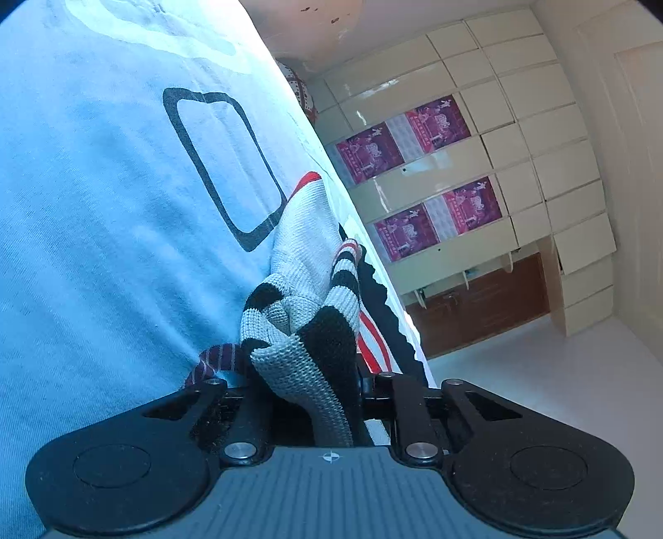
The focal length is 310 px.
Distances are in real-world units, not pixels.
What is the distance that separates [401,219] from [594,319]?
258.8 centimetres

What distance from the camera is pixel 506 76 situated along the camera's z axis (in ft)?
6.018

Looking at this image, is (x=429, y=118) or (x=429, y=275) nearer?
(x=429, y=118)

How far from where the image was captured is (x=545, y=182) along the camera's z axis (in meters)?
2.173

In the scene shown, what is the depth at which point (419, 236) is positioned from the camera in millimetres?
2632

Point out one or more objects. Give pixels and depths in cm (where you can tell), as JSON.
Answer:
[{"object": "pale blue printed sheet", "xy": [104, 228]}, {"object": "floor", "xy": [539, 382], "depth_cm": 261.8}, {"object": "sweater", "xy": [307, 332]}]

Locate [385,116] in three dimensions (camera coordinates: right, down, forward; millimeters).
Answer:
(422, -1361, 2202)

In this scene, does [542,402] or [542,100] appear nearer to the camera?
[542,100]

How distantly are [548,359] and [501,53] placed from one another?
3.063m

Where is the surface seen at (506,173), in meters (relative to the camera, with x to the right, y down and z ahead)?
(1.466, -0.972, 2.229)

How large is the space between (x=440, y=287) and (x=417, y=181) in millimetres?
1327

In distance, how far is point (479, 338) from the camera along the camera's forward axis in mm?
3553

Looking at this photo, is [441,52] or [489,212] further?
[489,212]

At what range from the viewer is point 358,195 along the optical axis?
8.336 ft

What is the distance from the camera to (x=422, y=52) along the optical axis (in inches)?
74.28

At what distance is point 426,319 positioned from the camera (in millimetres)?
3529

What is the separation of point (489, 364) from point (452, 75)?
302.6 cm

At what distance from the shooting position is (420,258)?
2727mm
